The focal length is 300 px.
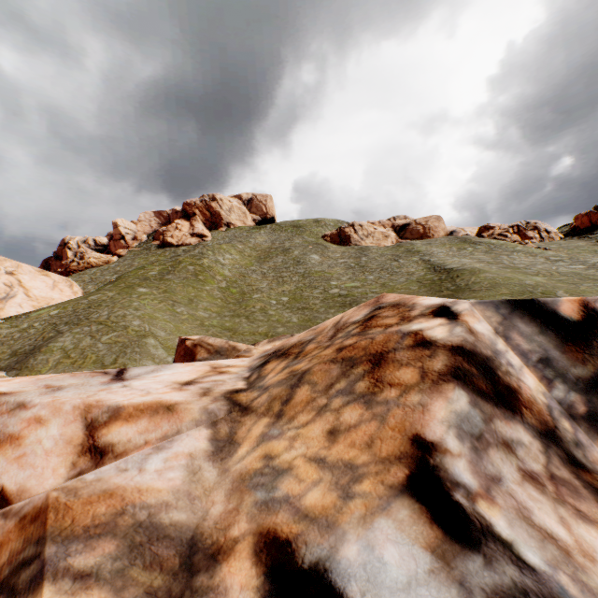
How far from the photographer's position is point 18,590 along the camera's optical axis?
73.6 inches

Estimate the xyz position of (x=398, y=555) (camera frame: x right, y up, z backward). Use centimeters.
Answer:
(55, -141, -164)

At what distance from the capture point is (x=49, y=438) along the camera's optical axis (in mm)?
3252

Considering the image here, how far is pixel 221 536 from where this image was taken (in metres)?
2.14

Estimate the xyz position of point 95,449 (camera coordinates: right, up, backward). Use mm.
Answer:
(-2188, -1624, -3219)

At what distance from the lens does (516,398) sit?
8.96ft

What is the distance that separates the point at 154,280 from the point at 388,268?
1136 inches

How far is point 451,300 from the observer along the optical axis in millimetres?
3855

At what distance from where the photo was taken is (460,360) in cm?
281

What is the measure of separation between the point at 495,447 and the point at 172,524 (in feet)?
8.26

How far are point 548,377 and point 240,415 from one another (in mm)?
3310

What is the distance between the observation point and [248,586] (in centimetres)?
178

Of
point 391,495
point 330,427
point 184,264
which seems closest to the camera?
point 391,495

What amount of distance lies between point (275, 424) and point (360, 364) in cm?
109

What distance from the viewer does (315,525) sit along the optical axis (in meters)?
1.96

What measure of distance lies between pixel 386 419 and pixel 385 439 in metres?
0.19

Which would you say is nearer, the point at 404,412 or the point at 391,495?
the point at 391,495

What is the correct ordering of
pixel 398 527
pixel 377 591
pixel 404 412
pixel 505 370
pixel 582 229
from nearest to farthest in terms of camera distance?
pixel 377 591 → pixel 398 527 → pixel 404 412 → pixel 505 370 → pixel 582 229

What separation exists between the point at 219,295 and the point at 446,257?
29009mm

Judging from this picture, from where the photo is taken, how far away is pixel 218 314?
1126 inches

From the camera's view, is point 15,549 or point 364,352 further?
point 364,352

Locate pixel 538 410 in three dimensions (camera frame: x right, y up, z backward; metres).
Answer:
(2.19, -1.02, -2.73)

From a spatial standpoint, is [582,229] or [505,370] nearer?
[505,370]
